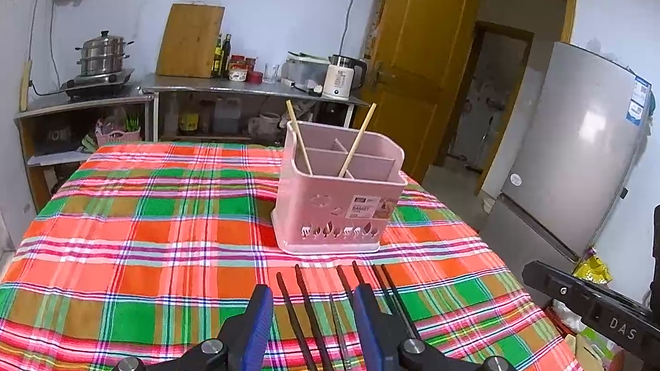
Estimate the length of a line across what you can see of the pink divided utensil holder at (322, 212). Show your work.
Physical span ~ 17.5 cm
Opposite edges: (330, 253), (350, 128)
Apparent span = sqrt((350 - 330)**2 + (253 - 128)**2) = 127 px
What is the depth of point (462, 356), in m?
0.263
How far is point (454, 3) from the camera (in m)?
1.379
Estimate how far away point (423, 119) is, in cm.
188.7
